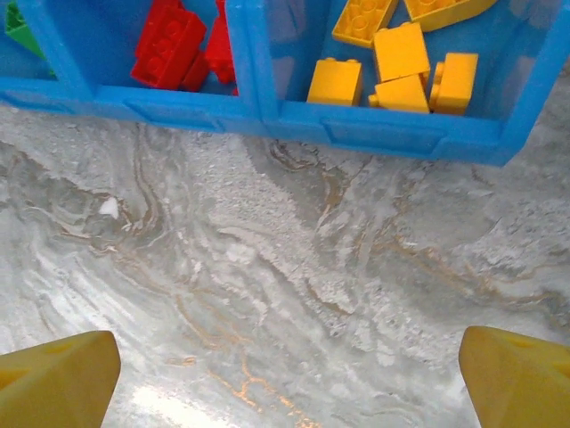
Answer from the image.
Relative to the gripper's current aim, how far over and up or down is the blue bin at (519, 37), in centimeters? Reply in plain English.
Correction is 12.7 centimeters to the right and 7.9 centimeters up.

the yellow brick at (337, 79) relative to the jaws, all three axes please
Use centimeters. Reply in plain English.
Estimate: 3.5 centimeters to the right, 5.4 centimeters up and 18.9 centimeters forward.

to point at the green brick at (16, 30) how must the gripper move in left right and up down
Use centimeters. Reply in plain English.
You'd go 22.7 centimeters to the left and 8.8 centimeters up.

How much does the wrist need to advance for the fingertips to be even with the green brick at (16, 30), in centimeters? Reply in plain English.
Something like 26.1 centimeters.

